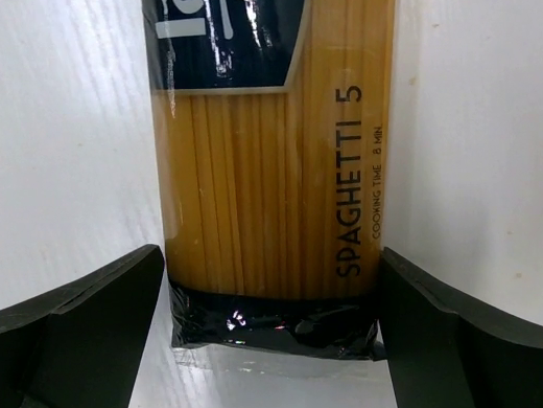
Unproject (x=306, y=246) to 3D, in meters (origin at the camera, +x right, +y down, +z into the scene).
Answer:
(0.010, 0.012, 0.116)

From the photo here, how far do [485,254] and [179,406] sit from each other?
0.140 metres

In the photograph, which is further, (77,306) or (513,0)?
(513,0)

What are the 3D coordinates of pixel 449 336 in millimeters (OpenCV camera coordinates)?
(36, 27, 81)

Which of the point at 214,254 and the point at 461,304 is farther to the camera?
the point at 214,254

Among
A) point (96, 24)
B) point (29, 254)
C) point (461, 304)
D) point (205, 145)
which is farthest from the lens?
point (29, 254)

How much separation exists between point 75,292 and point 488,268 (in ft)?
0.437

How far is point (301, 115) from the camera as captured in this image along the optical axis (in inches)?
4.21

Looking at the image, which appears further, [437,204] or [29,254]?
[29,254]

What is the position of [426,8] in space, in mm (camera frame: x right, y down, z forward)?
(48, -60, 125)

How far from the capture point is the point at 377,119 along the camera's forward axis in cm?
11.2

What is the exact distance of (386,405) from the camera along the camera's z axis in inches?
6.53

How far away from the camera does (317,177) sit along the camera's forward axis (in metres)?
0.111

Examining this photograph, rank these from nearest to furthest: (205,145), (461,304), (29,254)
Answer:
(461,304), (205,145), (29,254)

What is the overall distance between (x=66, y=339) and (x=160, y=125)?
6.1 centimetres

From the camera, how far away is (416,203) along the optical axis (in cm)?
14.2

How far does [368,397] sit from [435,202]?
3.35 inches

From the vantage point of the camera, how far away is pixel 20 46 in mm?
143

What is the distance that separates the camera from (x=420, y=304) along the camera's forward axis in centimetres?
9.8

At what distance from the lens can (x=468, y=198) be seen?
139 millimetres

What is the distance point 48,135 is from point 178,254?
0.071 metres

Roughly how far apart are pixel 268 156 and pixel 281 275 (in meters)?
0.035

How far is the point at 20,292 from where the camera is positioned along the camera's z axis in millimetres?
171
